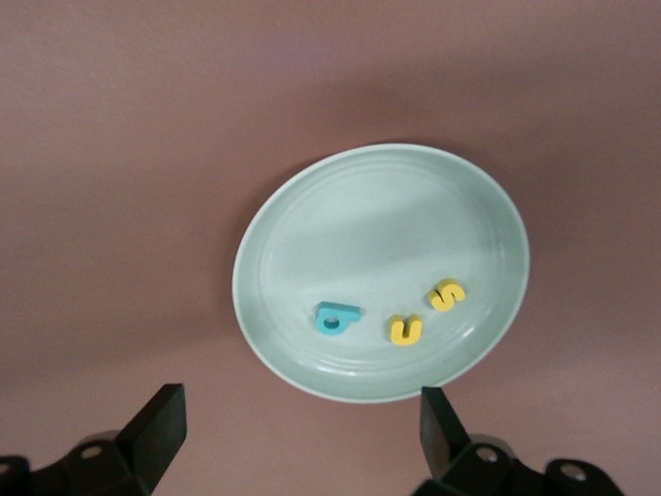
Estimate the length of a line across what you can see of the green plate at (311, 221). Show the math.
Actual size ≈ 19.6 cm
Opposite edges: (240, 329), (520, 217)
Size in pixels = √((520 − 240)² + (329 − 217)²) = 302 px
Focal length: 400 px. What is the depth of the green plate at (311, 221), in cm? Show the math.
Depth = focal length × actual size ÷ size in pixels = 400 × 19.6 ÷ 302 = 26.0 cm
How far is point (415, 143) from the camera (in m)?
0.252
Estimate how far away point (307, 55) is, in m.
0.225
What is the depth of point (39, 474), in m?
0.104
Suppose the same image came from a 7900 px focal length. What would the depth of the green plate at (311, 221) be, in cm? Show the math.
Depth = focal length × actual size ÷ size in pixels = 7900 × 19.6 ÷ 302 = 512.7 cm
